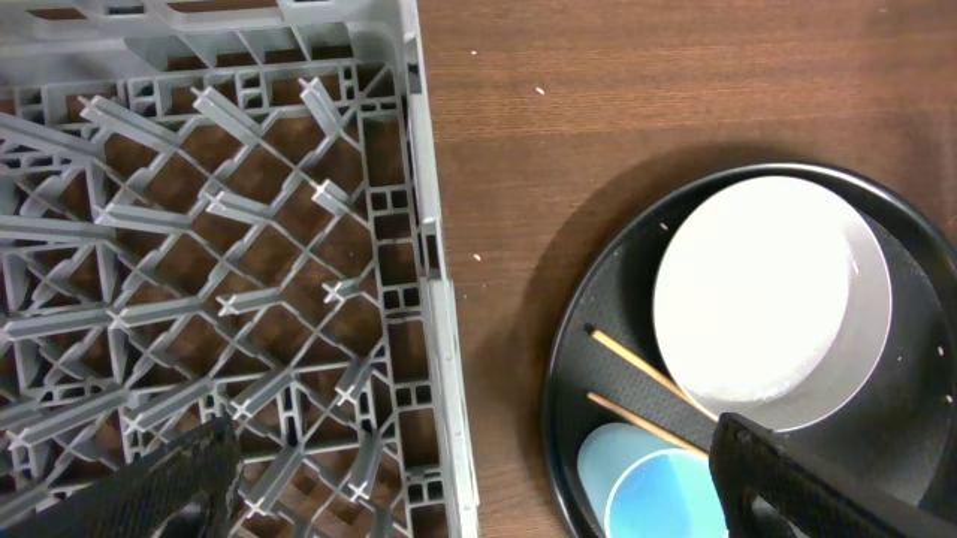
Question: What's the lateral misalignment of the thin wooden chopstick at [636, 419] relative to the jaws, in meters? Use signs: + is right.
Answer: 0.116

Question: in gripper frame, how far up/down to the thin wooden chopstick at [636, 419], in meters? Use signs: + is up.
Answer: -0.184

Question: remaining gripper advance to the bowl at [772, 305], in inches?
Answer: 9.8

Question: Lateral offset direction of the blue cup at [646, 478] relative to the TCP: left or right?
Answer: right

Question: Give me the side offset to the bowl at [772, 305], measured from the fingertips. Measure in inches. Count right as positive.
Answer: 8.8

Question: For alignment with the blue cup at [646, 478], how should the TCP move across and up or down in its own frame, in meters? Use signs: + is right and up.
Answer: [0.110, -0.191]

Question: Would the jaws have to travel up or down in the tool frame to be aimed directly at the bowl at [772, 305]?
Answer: down

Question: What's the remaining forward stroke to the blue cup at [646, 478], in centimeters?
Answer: 15.5

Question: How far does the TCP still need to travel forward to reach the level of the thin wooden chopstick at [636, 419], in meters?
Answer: 0.203

